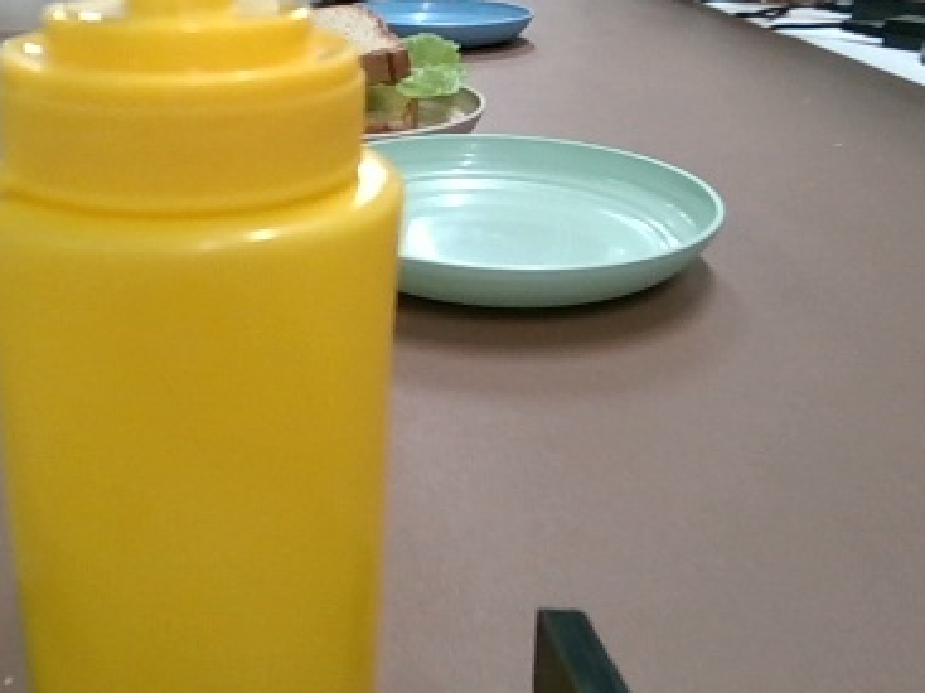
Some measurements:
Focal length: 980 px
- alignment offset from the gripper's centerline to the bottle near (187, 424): Left 0.3 cm, up 5.4 cm.
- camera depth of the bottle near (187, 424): 9.2 cm.
